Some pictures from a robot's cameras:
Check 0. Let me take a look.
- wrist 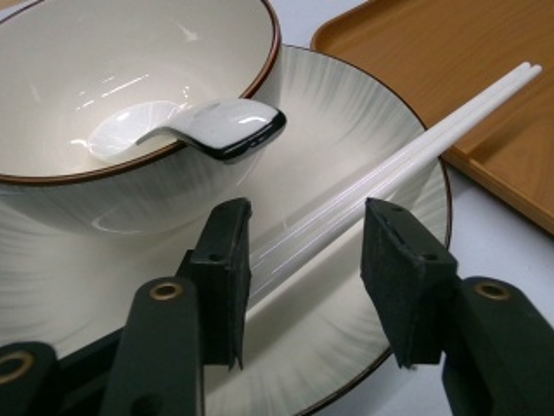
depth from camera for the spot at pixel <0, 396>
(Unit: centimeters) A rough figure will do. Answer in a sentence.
From the look of it, the spot at pixel <0, 396> is 5 centimeters from the camera.
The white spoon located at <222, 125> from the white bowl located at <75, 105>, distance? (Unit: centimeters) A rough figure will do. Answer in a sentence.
The actual distance between the white spoon located at <222, 125> and the white bowl located at <75, 105> is close to 11 centimeters.
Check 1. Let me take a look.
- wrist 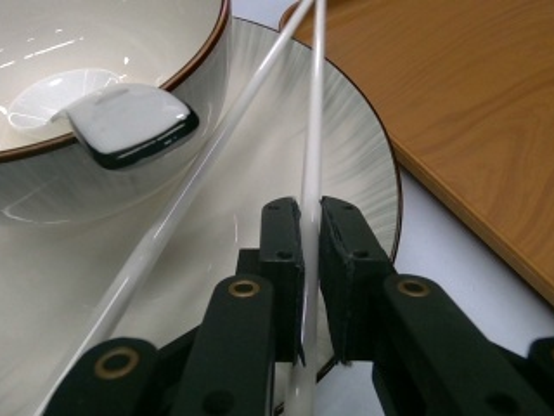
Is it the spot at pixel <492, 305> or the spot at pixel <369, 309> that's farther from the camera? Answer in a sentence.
For the spot at pixel <492, 305> versus the spot at pixel <369, 309>, the deeper object is the spot at pixel <492, 305>.
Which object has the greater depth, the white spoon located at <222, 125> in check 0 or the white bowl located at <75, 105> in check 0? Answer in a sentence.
Between the white spoon located at <222, 125> in check 0 and the white bowl located at <75, 105> in check 0, the object deeper in the scene is the white bowl.
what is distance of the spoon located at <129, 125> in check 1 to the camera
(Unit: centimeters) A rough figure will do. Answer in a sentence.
The camera sees the spoon located at <129, 125> in check 1 at a depth of 6 centimeters.
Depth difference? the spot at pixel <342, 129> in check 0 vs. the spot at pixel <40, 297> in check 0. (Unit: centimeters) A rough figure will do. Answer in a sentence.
Along the optical axis, the spot at pixel <342, 129> in check 0 is offset behind the spot at pixel <40, 297> in check 0 by 4 centimeters.
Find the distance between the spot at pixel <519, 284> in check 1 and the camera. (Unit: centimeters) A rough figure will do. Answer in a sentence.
The camera depth at the spot at pixel <519, 284> in check 1 is 14 centimeters.
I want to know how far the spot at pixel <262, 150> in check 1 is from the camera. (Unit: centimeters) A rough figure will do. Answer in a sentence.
The spot at pixel <262, 150> in check 1 has a depth from the camera of 16 centimeters.
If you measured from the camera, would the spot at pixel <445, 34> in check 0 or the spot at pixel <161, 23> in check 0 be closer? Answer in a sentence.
The spot at pixel <445, 34> in check 0 and the spot at pixel <161, 23> in check 0 differ in depth, and the closer of them is the spot at pixel <161, 23> in check 0.
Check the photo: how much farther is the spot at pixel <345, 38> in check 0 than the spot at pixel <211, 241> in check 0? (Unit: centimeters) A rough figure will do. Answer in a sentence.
Measured from the camera, the spot at pixel <345, 38> in check 0 sits behind the spot at pixel <211, 241> in check 0 by 16 centimeters.
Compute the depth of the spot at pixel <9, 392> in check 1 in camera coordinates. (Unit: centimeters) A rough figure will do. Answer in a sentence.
Measured from the camera, the spot at pixel <9, 392> in check 1 is 11 centimeters away.
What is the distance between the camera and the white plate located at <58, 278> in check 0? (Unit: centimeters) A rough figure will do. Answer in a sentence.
The white plate located at <58, 278> in check 0 is at a depth of 15 centimeters.
